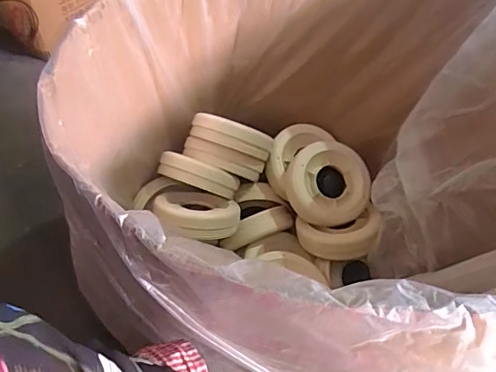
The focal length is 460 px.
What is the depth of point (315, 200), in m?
0.839
